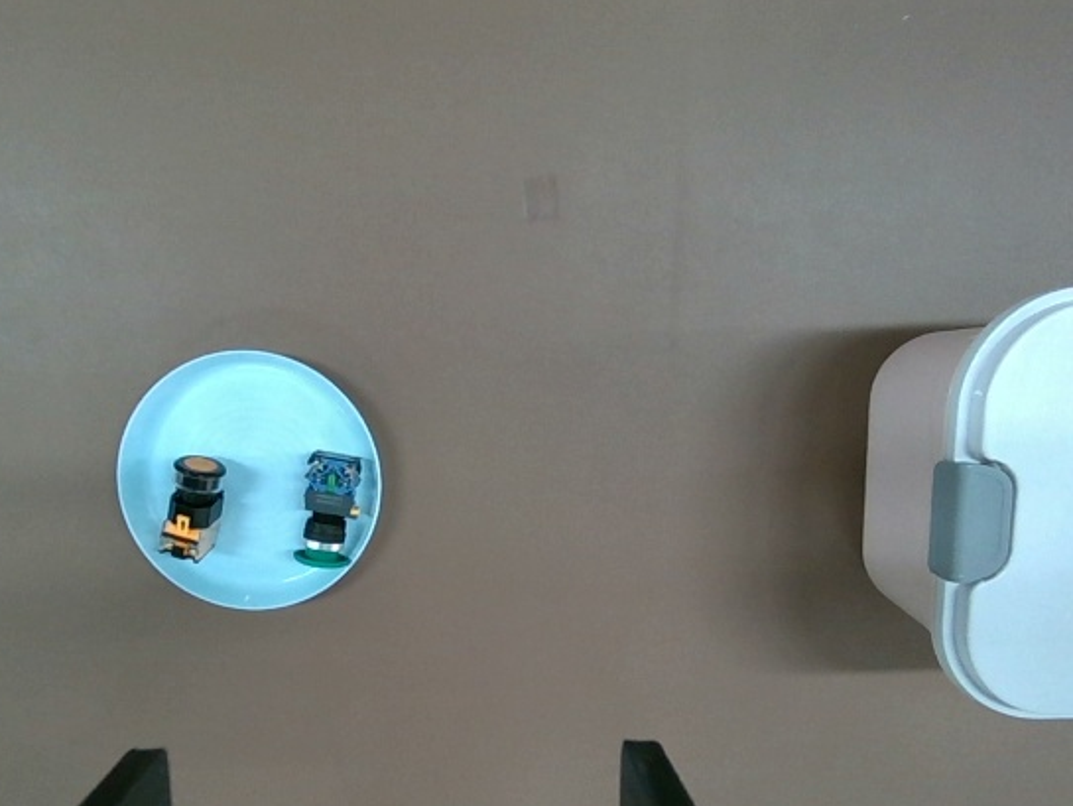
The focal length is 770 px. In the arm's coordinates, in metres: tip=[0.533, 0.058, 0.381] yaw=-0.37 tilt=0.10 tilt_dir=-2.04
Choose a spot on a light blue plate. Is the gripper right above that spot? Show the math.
Light blue plate: pixel (256, 410)
Going straight down, the gripper lands at: (439, 460)
Error right in the picture ~ -0.128 m
Error up in the picture ~ 0.039 m
Picture right, in the arm's axes = (cos(yaw), sin(yaw)) = (cos(-0.37), sin(-0.37)) = (0.932, -0.362)
Picture up, in the arm's axes = (-sin(yaw), cos(yaw)) = (0.362, 0.932)
Move = error right * picture right + error up * picture up = -0.128 * (0.932, -0.362) + 0.039 * (0.362, 0.932) = (-0.105, 0.083) m
Goal = tip + move = (0.533, 0.058) + (-0.105, 0.083) = (0.428, 0.141) m
Distance to move = sqrt((-0.105)**2 + 0.083**2) = 0.134 m
Lined up (within 0.02 m)? 0.134 >= 0.02, so no
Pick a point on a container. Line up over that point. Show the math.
Container: pixel (969, 426)
Going straight down, the gripper lands at: (439, 460)
Error right in the picture ~ 0.280 m
Error up in the picture ~ 0.037 m
Picture right, in the arm's axes = (cos(yaw), sin(yaw)) = (cos(-0.37), sin(-0.37)) = (0.932, -0.362)
Picture up, in the arm's axes = (-sin(yaw), cos(yaw)) = (0.362, 0.932)
Move = error right * picture right + error up * picture up = 0.280 * (0.932, -0.362) + 0.037 * (0.362, 0.932) = (0.274, -0.067) m
Goal = tip + move = (0.533, 0.058) + (0.274, -0.067) = (0.807, -0.009) m
Distance to move = sqrt(0.274**2 + (-0.067)**2) = 0.282 m
Lined up before moving (within 0.02 m)? 0.282 >= 0.02, so no
